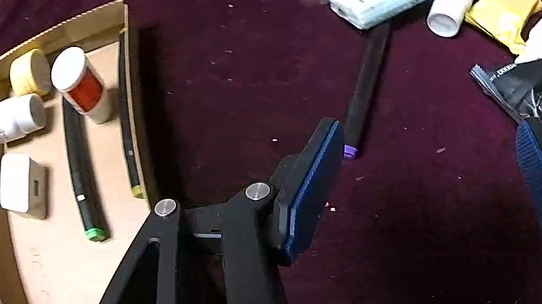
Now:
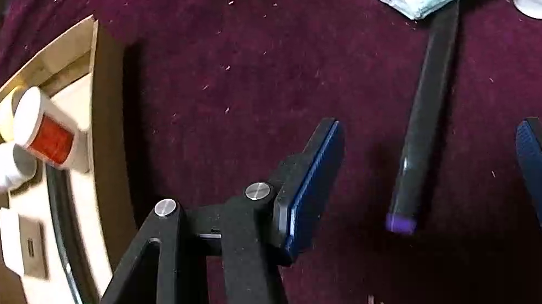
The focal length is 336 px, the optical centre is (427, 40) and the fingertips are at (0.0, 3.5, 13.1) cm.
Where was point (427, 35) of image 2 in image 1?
[367, 41]
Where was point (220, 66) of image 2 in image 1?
[225, 50]
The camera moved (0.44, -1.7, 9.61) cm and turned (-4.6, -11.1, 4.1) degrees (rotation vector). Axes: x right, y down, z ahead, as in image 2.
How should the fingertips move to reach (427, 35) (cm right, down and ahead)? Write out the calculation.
Match in image 1: (367, 41)
Lens distortion: small
Without the rotation = (367, 41) rotated by (4.6, 11.1, -4.1) degrees = (432, 16)
Parallax in y = 16 - 35 = -19 px
Pixels from centre = 16 - 40 = -24 px
Depth = (focal length · move down - pixels from centre · move ahead) / parallax = (336 · (-1.7) - (-24) · 9.61) / (-19) = (-571.2 - (-230.64)) / (-19) = -340.56 / (-19) = 17.9 cm
Right of the camera = (x - centre x) · depth / focal length = (427 - 427) · 17.9 / 336 = 0.0 cm
Down from the camera = (y - centre y) · depth / focal length = (35 - 40) · 17.9 / 336 = -0.3 cm
Offset = (right, down, depth) - fingertips = (0.0, -0.3, 17.9) - (0.0, 3.5, 13.1) = (0.0, -3.8, 4.8) cm
If I closed now, would that point be between the fingertips? no
